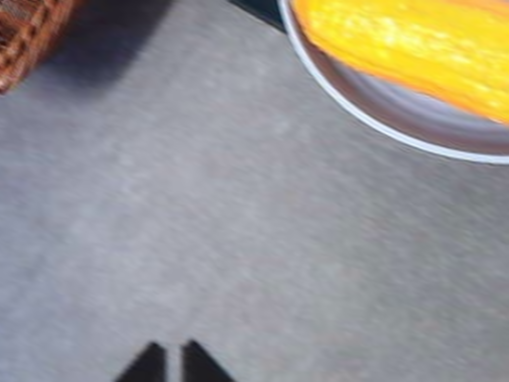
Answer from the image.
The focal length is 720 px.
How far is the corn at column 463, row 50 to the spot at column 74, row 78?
It comes to 20.2 cm.
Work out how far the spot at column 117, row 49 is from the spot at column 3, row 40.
That's roughly 6.6 cm.
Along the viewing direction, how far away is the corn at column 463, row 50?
About 29.4 cm from the camera.
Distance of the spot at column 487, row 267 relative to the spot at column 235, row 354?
It's about 11.8 cm.
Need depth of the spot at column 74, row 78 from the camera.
The depth is 38.8 cm.
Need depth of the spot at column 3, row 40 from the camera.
Depth: 39.0 cm.
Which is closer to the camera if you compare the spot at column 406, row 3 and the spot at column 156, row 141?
Should be the spot at column 406, row 3.
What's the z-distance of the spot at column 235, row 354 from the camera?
Maybe 34.2 cm.
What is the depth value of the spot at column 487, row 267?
The camera is 32.7 cm from the spot at column 487, row 267.
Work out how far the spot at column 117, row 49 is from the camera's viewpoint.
The camera is 38.5 cm from the spot at column 117, row 49.
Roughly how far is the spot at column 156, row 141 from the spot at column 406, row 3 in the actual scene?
Roughly 14.0 cm in a straight line.
